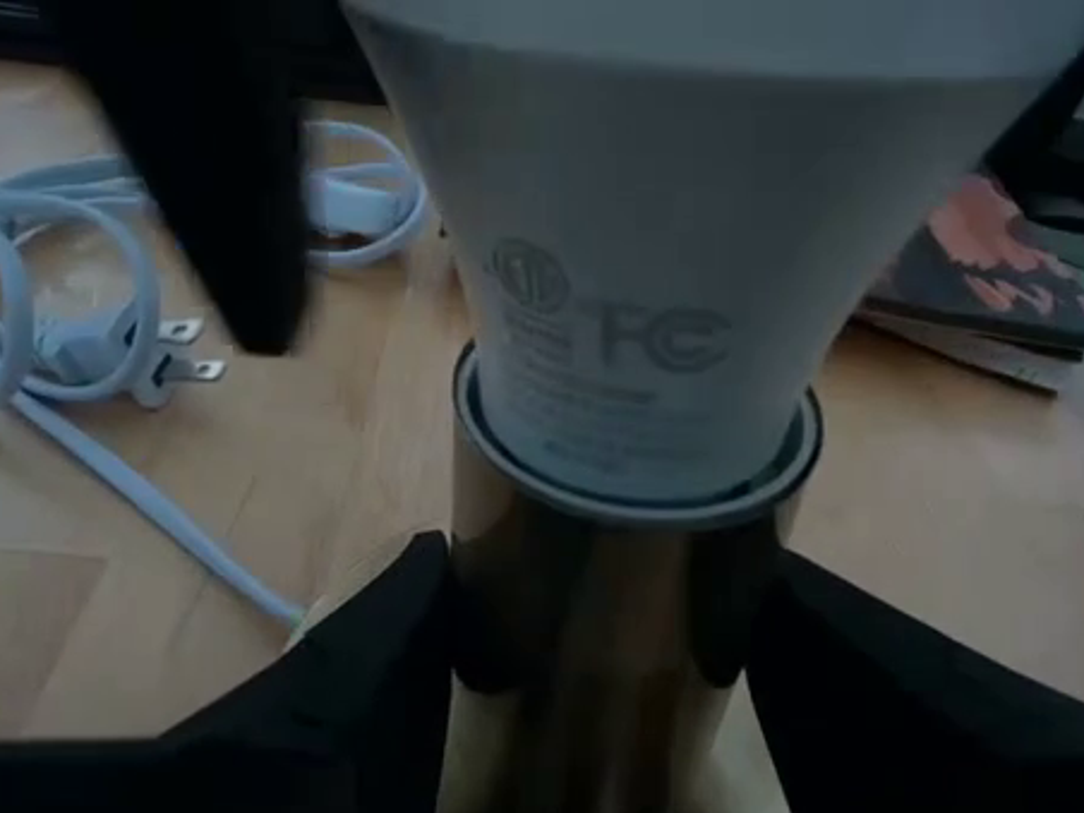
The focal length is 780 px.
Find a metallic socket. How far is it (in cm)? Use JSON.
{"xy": [612, 586], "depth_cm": 7.3}
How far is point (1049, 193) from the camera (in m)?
0.398
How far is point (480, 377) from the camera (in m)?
0.075
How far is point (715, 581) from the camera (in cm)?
7.5
